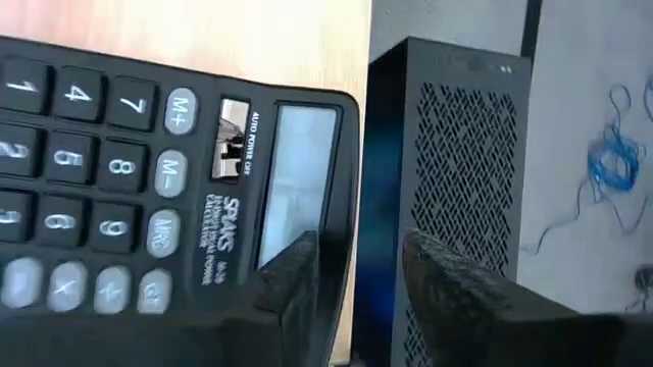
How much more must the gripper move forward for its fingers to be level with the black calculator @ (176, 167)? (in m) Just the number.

0.017

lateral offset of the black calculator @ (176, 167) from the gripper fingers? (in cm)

left: 6.5

